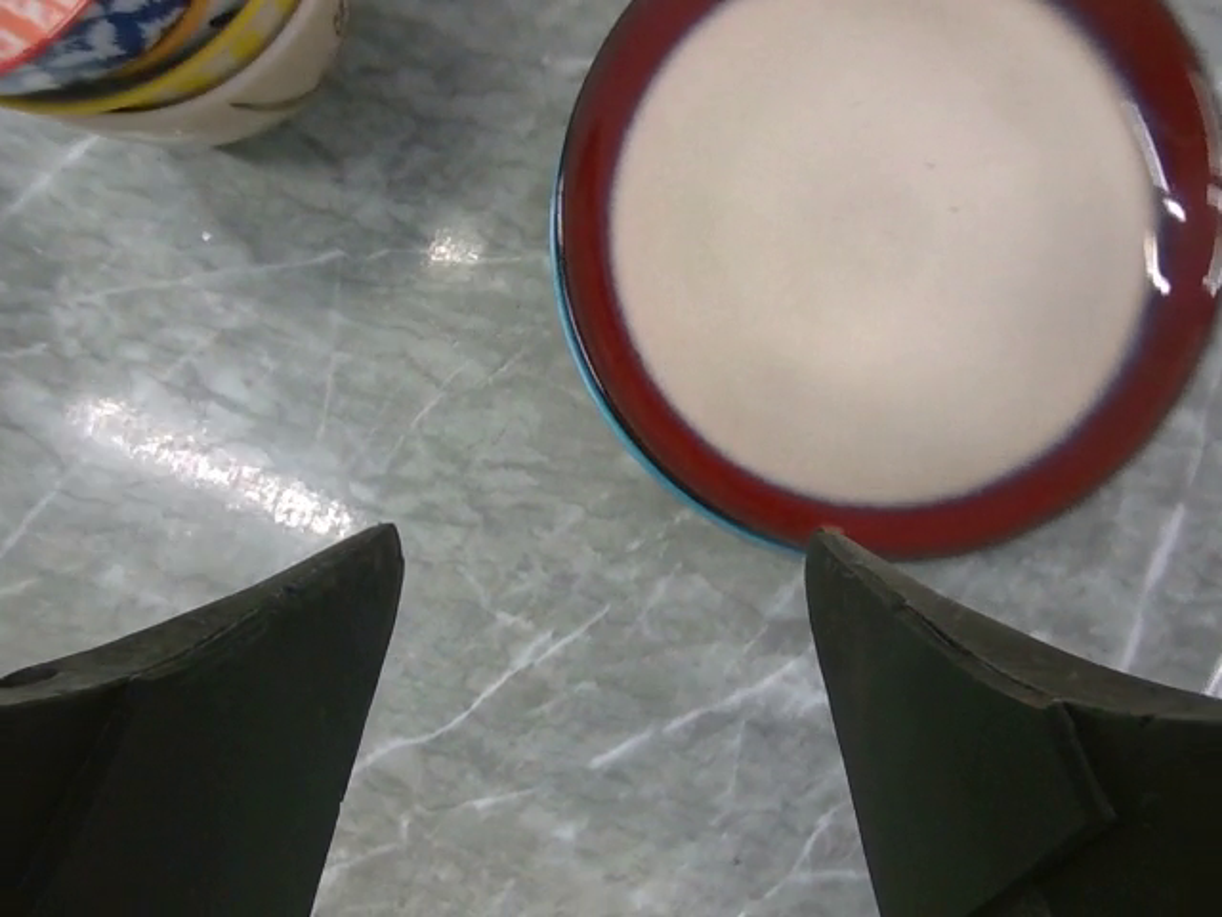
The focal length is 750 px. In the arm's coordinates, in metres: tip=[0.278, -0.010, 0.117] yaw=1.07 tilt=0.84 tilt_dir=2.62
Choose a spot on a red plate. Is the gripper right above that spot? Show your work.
Red plate: pixel (1138, 37)
Going straight down, the gripper lands at: (608, 496)
Error right in the picture ≈ 0.161 m
Error up in the picture ≈ 0.141 m
Picture right, in the arm's axes = (cos(yaw), sin(yaw)) = (cos(1.07), sin(1.07)) = (0.480, 0.877)
Picture up, in the arm's axes = (-sin(yaw), cos(yaw)) = (-0.877, 0.480)
Move = error right · picture right + error up · picture up = 0.161 · (0.480, 0.877) + 0.141 · (-0.877, 0.480) = (-0.046, 0.209) m
Target = tip + move = (0.278, -0.010) + (-0.046, 0.209) = (0.232, 0.199) m
Length of the move = √((-0.046)² + 0.209²) = 0.214 m
Lined up (within 0.02 m)? 0.214 ≥ 0.02, so no
